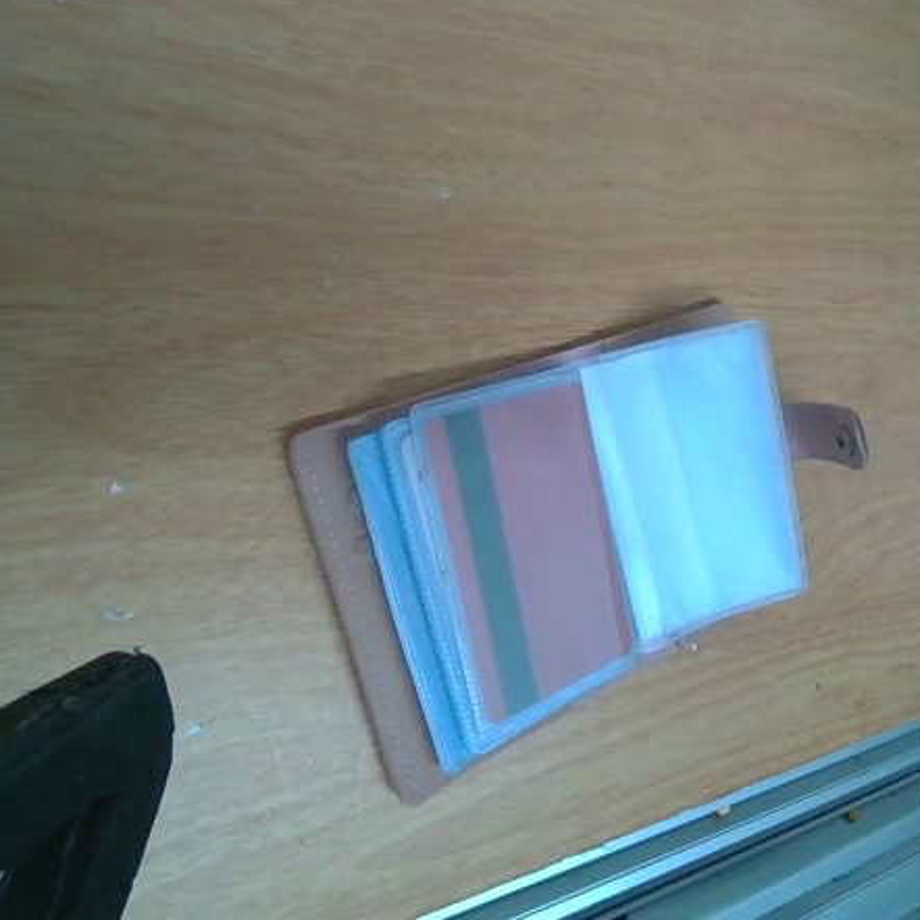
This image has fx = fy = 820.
How far sideways must you move the gripper to be aligned with the brown cover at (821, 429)?
Answer:
9.0 centimetres right.
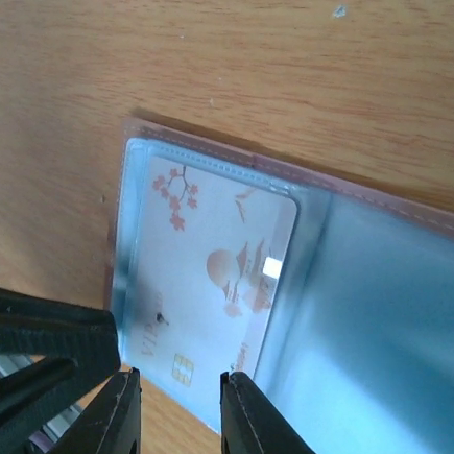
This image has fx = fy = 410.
How far sideways must you move the gripper to be aligned with the card holder at (381, 344)?
Answer:
5.0 centimetres right.
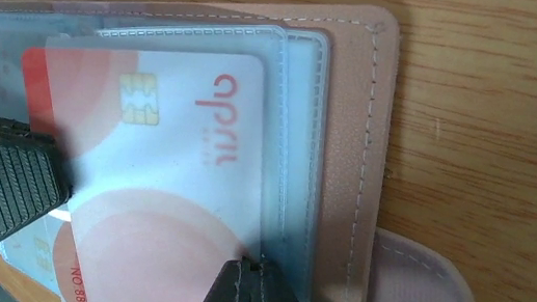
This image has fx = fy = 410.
How far sideways must you move the gripper to be aligned with the white credit card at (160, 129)?
Answer:
2.0 centimetres left.
